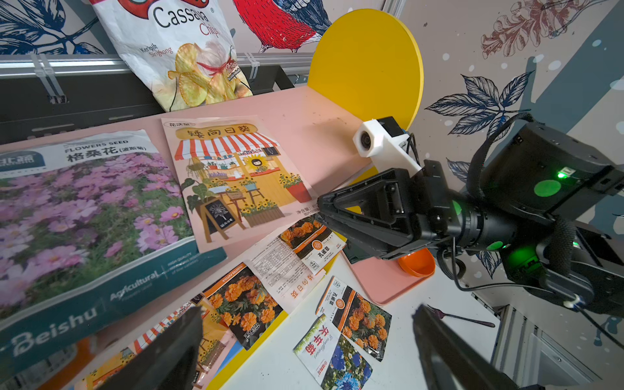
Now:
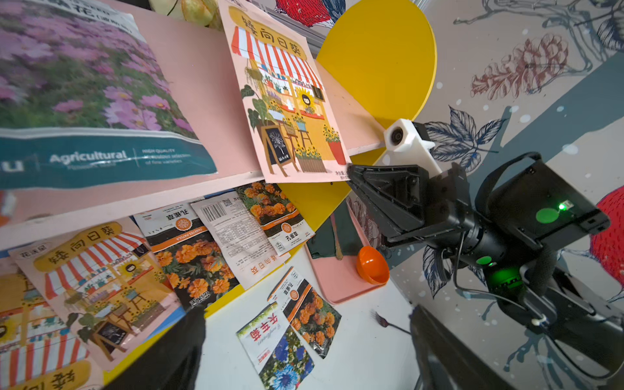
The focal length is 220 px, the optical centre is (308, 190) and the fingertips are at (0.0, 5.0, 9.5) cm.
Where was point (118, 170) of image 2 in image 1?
[154, 287]
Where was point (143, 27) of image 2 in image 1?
[154, 136]
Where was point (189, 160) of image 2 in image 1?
[204, 256]
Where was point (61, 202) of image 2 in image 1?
[123, 327]
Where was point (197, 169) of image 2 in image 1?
[211, 261]
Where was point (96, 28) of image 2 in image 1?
[120, 164]
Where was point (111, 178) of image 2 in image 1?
[151, 296]
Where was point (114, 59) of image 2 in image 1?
[137, 188]
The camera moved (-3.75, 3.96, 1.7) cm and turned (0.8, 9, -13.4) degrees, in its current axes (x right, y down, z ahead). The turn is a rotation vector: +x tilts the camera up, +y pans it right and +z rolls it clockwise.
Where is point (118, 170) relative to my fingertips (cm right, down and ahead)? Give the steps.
Match in image 1: (154, 287)
Lens distortion: small, but non-square pixels can throw off triangulation
Depth ≈ 9.6 cm
Right of the camera = (x - centre x) · depth / focal length = (118 - 308) · 9.6 / 220 = -8.3 cm
Down from the camera = (y - centre y) · depth / focal length = (170 - 190) · 9.6 / 220 = -0.9 cm
Offset = (right, down, depth) - fingertips = (-8.3, -0.9, 9.6) - (0.0, 5.0, 9.5) = (-8.3, -5.9, 0.1) cm
Would the fingertips close on that exact spot? no
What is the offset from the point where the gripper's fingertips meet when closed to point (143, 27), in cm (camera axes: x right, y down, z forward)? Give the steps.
Match in image 1: (154, 136)
Lens distortion: small, but non-square pixels can throw off triangulation
Depth ≈ 18.2 cm
Right of the camera ≈ -13.7 cm
Down from the camera ≈ -12.7 cm
Offset = (right, down, depth) - fingertips = (-13.7, -12.7, 18.2) - (0.0, 5.0, 9.5) = (-13.7, -17.7, 8.7) cm
Would the fingertips close on that exact spot? no
